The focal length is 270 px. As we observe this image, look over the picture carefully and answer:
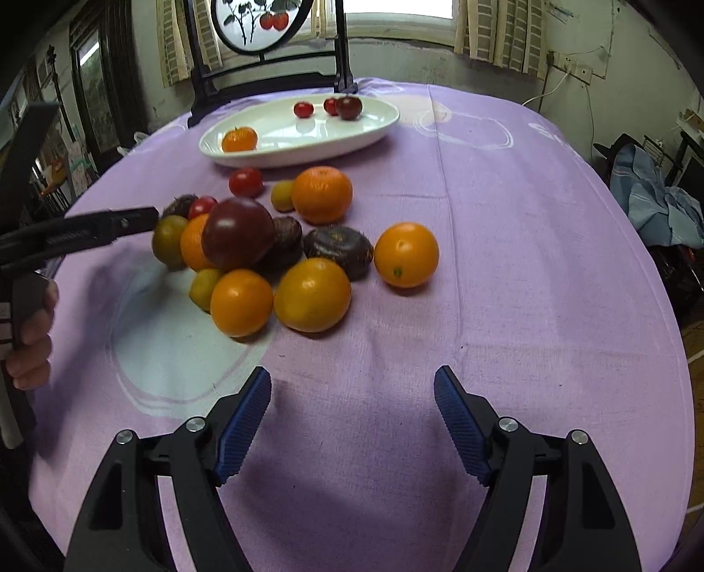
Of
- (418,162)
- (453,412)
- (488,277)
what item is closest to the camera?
(453,412)

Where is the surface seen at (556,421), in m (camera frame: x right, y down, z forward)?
(0.107, 0.064, 0.102)

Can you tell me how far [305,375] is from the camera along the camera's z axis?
13.3 centimetres

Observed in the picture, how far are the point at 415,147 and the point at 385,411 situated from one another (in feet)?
0.921

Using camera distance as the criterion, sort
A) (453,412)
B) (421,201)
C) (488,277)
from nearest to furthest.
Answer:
(453,412)
(488,277)
(421,201)

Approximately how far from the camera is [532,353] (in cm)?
12.7

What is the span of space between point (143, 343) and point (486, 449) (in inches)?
7.86

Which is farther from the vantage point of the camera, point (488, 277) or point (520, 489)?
point (488, 277)

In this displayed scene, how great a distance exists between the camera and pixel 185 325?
0.151 m

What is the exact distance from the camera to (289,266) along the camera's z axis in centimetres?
17.4

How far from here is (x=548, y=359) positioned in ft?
0.405

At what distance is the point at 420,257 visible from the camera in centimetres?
13.9

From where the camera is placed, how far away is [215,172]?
0.868ft

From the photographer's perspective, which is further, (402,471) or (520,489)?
(402,471)

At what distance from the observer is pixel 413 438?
0.111 metres

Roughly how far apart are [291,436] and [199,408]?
0.179 feet

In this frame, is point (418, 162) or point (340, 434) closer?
point (340, 434)

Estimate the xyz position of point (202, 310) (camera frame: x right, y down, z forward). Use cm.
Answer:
(-9.9, 0.7, 15.8)

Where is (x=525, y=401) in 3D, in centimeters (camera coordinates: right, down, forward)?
(8.8, 5.3, 11.2)

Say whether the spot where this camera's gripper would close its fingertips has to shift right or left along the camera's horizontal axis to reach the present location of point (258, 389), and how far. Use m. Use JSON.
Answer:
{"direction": "left", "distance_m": 0.039}

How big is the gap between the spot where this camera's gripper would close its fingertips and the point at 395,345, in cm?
2.7

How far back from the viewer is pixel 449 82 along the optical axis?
0.764m

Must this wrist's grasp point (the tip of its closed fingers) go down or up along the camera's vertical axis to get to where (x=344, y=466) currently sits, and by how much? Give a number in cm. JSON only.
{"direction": "down", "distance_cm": 3.8}

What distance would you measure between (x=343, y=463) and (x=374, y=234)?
0.490ft

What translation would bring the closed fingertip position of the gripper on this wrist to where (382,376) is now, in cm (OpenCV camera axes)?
(1.3, 0.2, 0.1)

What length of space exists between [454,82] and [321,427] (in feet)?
3.914

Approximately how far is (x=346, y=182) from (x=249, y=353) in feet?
0.434
